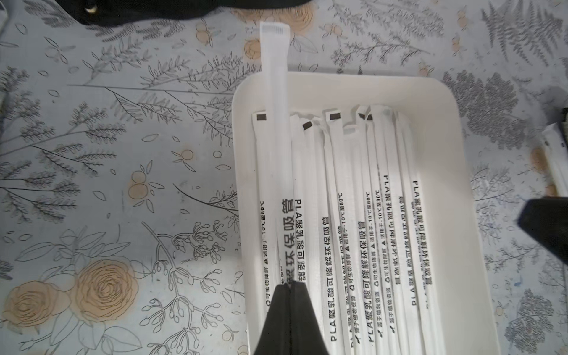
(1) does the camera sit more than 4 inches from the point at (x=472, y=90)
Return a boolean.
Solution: true
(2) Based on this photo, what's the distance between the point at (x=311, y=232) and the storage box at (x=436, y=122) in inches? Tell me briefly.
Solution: Roughly 5.6 inches.
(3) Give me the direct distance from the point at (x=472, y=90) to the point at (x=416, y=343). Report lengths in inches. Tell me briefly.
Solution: About 10.0 inches apart.
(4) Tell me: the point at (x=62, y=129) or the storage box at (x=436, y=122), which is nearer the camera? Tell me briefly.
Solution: Closer: the point at (x=62, y=129)
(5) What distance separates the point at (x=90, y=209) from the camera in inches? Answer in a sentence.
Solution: The point at (x=90, y=209) sits about 5.4 inches away.
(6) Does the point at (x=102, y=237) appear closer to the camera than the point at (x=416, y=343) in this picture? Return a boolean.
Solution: true
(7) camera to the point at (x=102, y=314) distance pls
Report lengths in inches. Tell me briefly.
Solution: Somewhere near 5.3 inches.
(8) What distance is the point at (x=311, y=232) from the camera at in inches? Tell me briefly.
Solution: Roughly 6.3 inches.
